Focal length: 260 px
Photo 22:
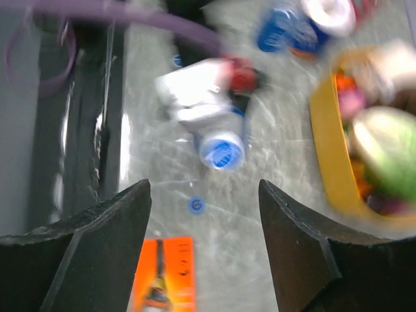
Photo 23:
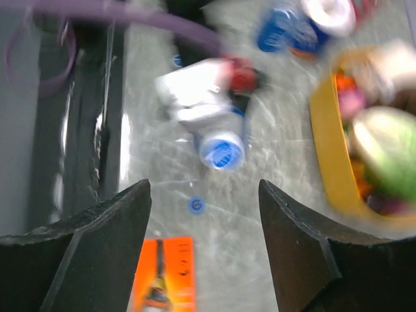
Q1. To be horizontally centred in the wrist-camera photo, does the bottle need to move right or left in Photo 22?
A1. left

